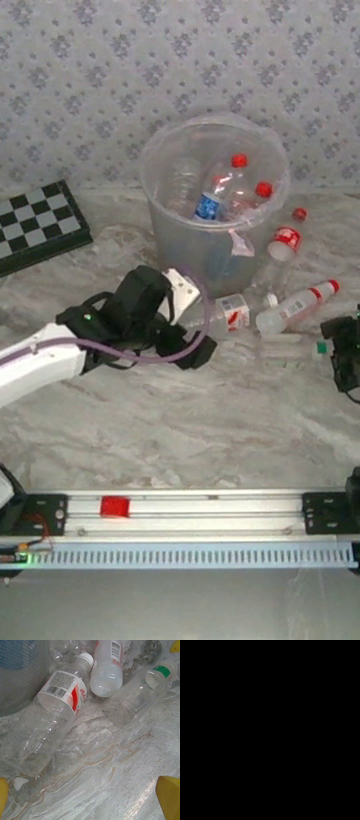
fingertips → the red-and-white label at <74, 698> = 15cm.
